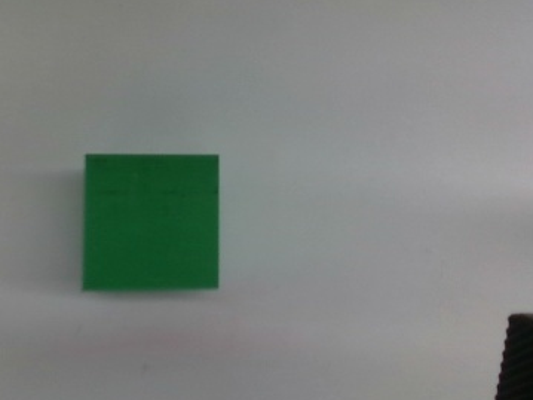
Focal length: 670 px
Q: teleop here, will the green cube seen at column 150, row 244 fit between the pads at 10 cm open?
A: Yes.
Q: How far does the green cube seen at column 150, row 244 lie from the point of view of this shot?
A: 24.7 cm.
